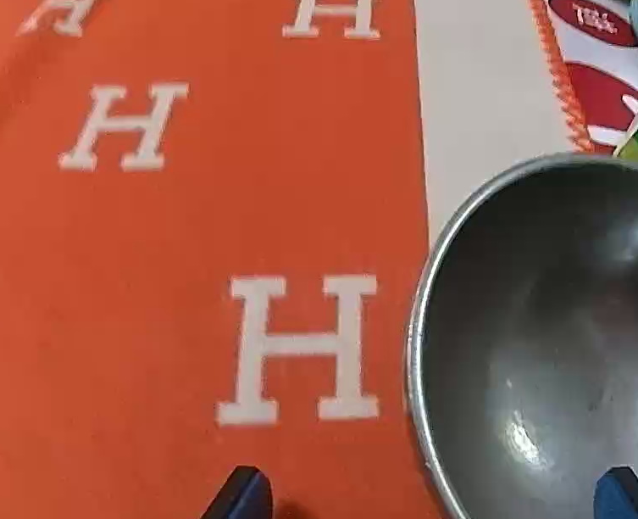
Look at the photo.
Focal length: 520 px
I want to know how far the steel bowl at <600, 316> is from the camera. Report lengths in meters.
about 0.122 m

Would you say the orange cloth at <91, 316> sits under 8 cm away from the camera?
no

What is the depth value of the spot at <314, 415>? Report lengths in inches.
about 5.4 in

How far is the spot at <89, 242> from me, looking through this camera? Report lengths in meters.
about 0.164 m

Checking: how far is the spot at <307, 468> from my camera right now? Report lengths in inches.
about 5.1 in

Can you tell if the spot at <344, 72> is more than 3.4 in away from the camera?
yes

